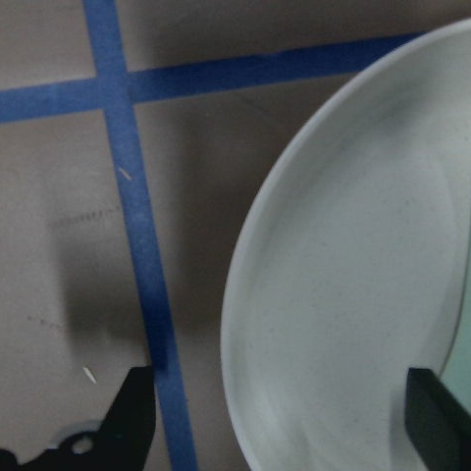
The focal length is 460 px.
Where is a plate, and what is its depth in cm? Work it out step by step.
Pixel: (344, 285)
Endpoints: (256, 198), (465, 258)
Apparent size = √((465 − 256)² + (258 − 198)²) = 217 px
Physical size ≈ 8.6 cm
Distance from the camera = focal length × physical size ÷ apparent size = 460 × 8.6 ÷ 217 = 18.2 cm
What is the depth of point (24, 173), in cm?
15.3
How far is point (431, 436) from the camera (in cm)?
12.2
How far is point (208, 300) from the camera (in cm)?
16.9
